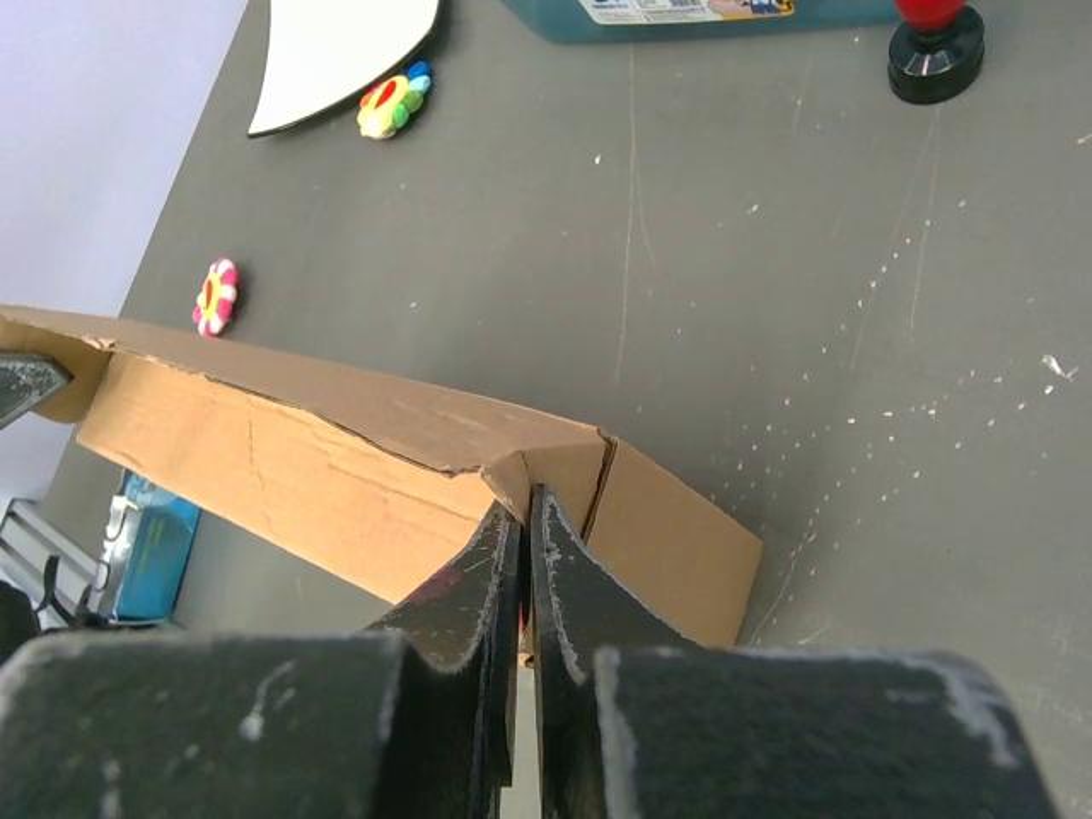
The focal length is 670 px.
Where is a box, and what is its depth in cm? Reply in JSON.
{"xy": [369, 473], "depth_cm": 20.5}
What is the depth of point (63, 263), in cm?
67.3
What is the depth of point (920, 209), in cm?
31.8
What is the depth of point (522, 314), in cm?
42.2
